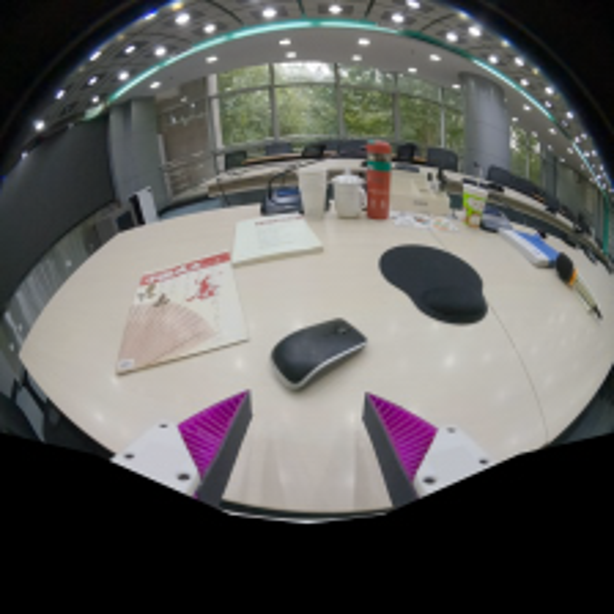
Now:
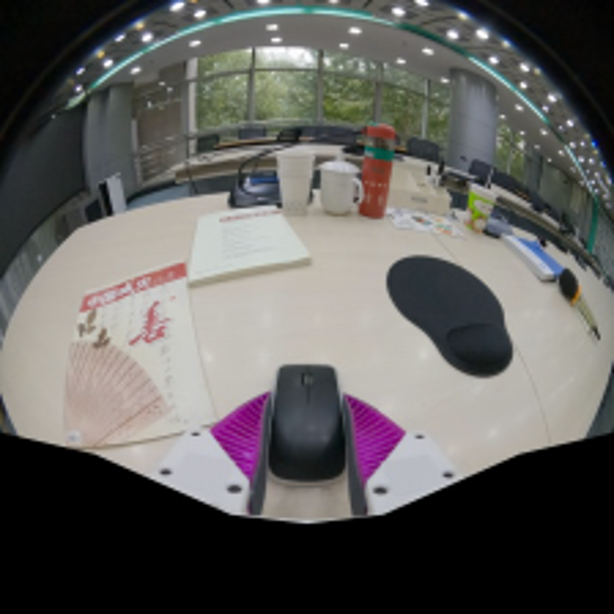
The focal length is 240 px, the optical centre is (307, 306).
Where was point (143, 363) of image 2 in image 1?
[198, 310]
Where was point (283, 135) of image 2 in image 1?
[308, 151]
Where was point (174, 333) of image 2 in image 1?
[222, 292]
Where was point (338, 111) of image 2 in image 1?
[360, 123]
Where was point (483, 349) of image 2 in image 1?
[452, 302]
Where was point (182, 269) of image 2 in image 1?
[226, 256]
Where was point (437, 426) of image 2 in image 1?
[407, 348]
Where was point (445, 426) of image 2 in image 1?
[414, 350]
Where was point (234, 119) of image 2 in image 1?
[259, 135]
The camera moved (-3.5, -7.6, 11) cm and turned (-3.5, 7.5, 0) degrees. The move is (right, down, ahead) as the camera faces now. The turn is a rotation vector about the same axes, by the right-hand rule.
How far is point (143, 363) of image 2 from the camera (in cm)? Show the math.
Same point in image 1: (198, 310)
Lens distortion: too large to triangulate
Depth by eye: about 21.1 cm
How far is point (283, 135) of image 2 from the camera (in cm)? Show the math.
Same point in image 1: (308, 151)
Lens distortion: too large to triangulate
Depth by eye: about 220.6 cm
